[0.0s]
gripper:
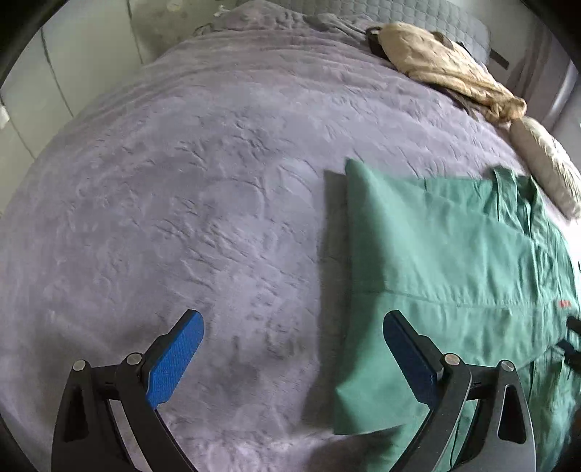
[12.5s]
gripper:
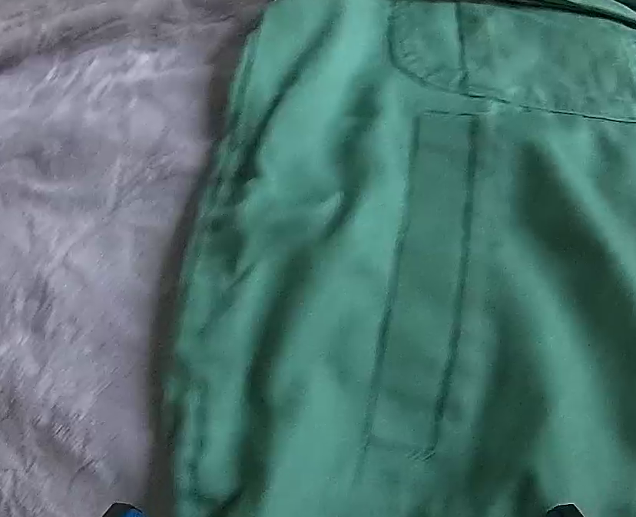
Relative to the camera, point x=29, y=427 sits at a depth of 0.154 metres.
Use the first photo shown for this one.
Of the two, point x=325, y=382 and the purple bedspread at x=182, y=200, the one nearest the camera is point x=325, y=382.
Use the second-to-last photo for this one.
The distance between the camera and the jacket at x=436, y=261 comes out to 0.179 metres.
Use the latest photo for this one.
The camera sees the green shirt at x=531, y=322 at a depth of 0.136 metres.
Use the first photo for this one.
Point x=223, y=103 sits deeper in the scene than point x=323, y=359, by 0.117 metres.
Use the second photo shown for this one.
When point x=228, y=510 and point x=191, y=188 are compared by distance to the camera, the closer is point x=228, y=510.
